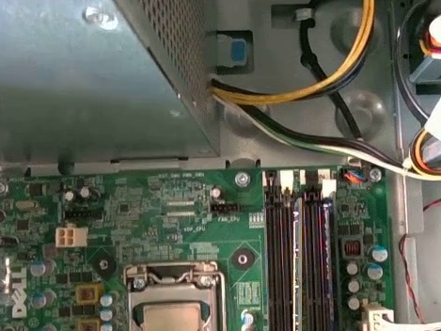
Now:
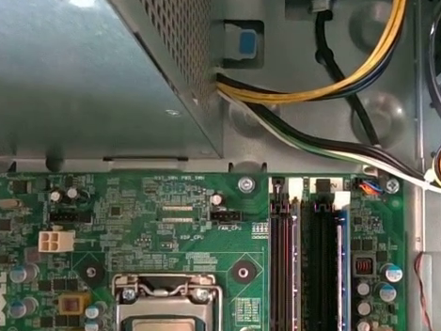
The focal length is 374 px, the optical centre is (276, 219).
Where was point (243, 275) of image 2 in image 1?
[242, 261]
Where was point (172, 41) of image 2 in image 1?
[174, 53]
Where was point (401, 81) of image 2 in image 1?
[381, 80]
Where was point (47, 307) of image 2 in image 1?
[64, 298]
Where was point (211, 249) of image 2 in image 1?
[212, 239]
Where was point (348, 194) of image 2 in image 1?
[334, 182]
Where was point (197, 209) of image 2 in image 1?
[199, 203]
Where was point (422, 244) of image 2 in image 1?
[405, 227]
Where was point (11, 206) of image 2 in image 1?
[28, 207]
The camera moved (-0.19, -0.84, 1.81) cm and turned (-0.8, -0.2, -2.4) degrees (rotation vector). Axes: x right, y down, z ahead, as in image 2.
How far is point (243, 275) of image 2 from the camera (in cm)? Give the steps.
In image 1: (242, 261)
Lens distortion: small
Corrected for the turn = (242, 261) rotated by (0.8, 0.2, 2.4) degrees = (242, 254)
Shift in y = 254 - 275 = -21 px
Pixels from centre = 254 - 219 = 35 px
Depth = (focal length * move down - pixels from centre * move ahead) / shift = (374 * (-0.84) - 35 * 1.81) / (-21) = (-314.16 - 63.35) / (-21) = -377.51 / (-21) = 18.0 cm
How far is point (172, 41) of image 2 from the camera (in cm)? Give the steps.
In image 1: (174, 53)
Lens distortion: small
Corrected for the turn = (174, 53) rotated by (0.8, 0.2, 2.4) degrees = (182, 43)
Shift in x = 182 - 172 = 10 px
Pixels from centre = 182 - 276 = -94 px
Depth = (focal length * move right - pixels from centre * move ahead) / shift = (374 * (-0.19) - (-94) * 1.81) / 10 = (-71.06 - (-170.14)) / 10 = 99.08 / 10 = 9.9 cm
